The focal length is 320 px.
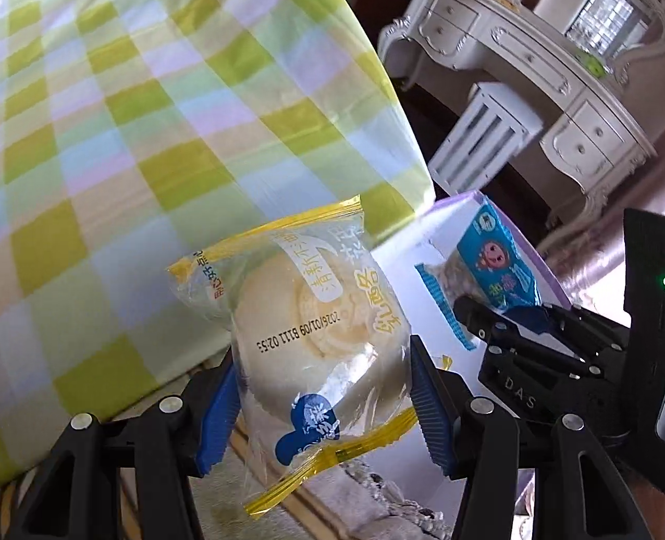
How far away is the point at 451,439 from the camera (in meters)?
0.07

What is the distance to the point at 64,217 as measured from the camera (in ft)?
0.52

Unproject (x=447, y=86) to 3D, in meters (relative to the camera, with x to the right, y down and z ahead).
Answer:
(0.647, -1.021, 1.504)

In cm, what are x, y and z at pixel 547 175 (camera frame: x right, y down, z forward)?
(114.0, -49.2, 136.7)

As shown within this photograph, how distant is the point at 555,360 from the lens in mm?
125

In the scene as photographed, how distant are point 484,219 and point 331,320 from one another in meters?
0.15

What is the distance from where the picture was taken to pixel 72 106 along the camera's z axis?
19.7 centimetres

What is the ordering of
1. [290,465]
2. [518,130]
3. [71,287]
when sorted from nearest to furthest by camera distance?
[290,465]
[71,287]
[518,130]

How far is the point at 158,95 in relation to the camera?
230 mm

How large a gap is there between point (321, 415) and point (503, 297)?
14.7 cm

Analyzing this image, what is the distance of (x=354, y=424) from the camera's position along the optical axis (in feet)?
0.31

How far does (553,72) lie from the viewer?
0.80 m

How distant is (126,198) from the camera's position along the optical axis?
7.07 inches

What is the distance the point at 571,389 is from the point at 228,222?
209 mm

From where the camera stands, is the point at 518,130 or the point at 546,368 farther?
the point at 518,130

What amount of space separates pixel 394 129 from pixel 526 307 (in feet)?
0.61

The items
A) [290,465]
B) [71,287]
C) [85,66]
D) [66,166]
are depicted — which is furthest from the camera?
[85,66]

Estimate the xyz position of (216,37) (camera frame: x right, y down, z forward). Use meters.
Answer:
(-0.126, -0.251, 0.264)

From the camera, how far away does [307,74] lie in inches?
10.46

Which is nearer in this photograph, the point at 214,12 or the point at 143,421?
the point at 143,421

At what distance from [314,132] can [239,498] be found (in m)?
0.27

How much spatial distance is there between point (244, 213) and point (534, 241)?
1.59m

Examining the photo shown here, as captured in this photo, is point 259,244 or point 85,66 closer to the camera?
point 259,244
